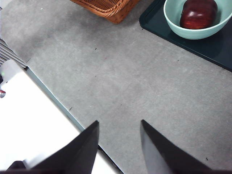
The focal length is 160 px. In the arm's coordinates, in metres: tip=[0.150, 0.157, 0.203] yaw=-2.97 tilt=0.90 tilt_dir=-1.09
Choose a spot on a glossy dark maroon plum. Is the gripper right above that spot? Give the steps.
Glossy dark maroon plum: at (198, 13)
Spot straight below the gripper: (156, 150)
Offset right in the image ≈ 0.102 m
Offset up in the image ≈ 0.221 m
Image right, in the arm's axes = (cos(yaw), sin(yaw)) = (cos(-2.97), sin(-2.97)) = (-0.985, -0.171)
Image up, in the arm's axes = (-sin(yaw), cos(yaw)) = (0.171, -0.985)
Move = offset right × image right + offset up × image up = 0.102 × (-0.985, -0.171) + 0.221 × (0.171, -0.985) = (-0.063, -0.235) m
Target = tip + move = (0.150, 0.157) + (-0.063, -0.235) = (0.087, -0.078) m
Distance to move = √((-0.063)² + (-0.235)²) = 0.243 m
Lined up (within 0.02 m)? 0.243 ≥ 0.02, so no
